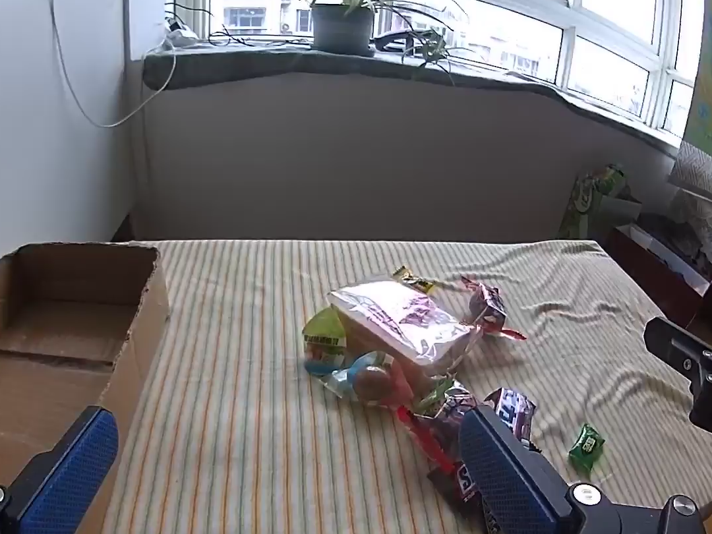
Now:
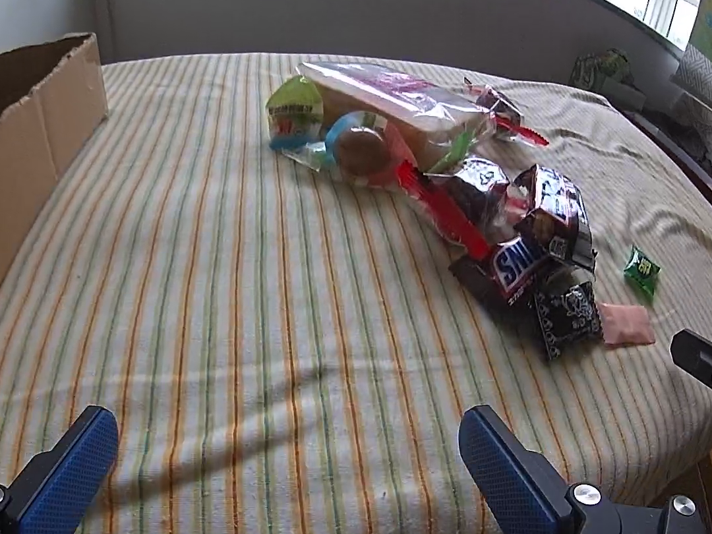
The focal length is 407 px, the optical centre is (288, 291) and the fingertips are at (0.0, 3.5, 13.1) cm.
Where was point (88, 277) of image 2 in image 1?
[183, 483]
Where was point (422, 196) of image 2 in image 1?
[412, 429]
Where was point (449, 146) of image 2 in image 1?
[437, 381]
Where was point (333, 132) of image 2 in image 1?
[353, 368]
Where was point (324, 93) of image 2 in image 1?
[347, 326]
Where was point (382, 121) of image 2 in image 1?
[389, 359]
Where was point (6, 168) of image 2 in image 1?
[117, 403]
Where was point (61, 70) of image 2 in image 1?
[144, 306]
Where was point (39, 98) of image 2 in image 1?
[133, 338]
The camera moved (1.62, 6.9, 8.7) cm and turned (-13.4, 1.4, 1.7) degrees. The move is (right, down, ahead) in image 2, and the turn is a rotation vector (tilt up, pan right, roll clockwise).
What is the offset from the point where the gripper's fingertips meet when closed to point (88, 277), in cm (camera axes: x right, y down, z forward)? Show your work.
Same point in image 1: (183, 483)
Lens distortion: too large to triangulate
Estimated depth ≈ 14.8 cm
Right of the camera ≈ -8.0 cm
Down from the camera ≈ -0.6 cm
Offset = (right, down, depth) − fingertips = (-8.0, -0.6, 14.8) − (0.0, 3.5, 13.1) = (-8.0, -4.1, 1.7) cm
If I closed now, would that point be between the fingertips? no
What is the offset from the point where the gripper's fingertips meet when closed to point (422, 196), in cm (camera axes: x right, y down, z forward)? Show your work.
Same point in image 1: (412, 429)
Lens distortion: too large to triangulate
Estimated depth ≈ 17.7 cm
Right of the camera ≈ 6.2 cm
Down from the camera ≈ -4.4 cm
Offset = (right, down, depth) − fingertips = (6.2, -4.4, 17.7) − (0.0, 3.5, 13.1) = (6.2, -7.9, 4.6) cm
If I closed now, would that point be between the fingertips? no
